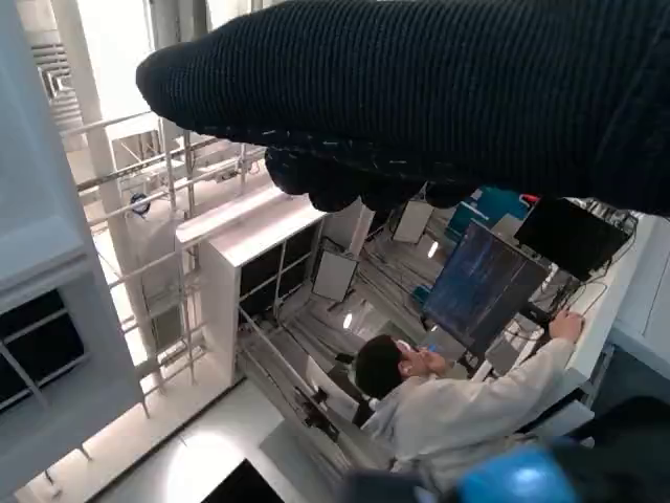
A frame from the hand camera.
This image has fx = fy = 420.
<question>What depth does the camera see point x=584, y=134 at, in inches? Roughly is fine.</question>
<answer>Roughly 2 in.</answer>
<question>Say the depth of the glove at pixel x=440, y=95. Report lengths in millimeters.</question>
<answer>Somewhere near 64 mm.</answer>
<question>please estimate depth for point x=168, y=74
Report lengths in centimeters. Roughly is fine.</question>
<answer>About 9 cm.</answer>
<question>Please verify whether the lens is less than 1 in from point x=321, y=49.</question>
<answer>No</answer>
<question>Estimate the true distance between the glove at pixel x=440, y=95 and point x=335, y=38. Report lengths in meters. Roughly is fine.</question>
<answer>Around 0.02 m.</answer>
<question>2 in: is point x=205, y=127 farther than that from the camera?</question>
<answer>Yes</answer>
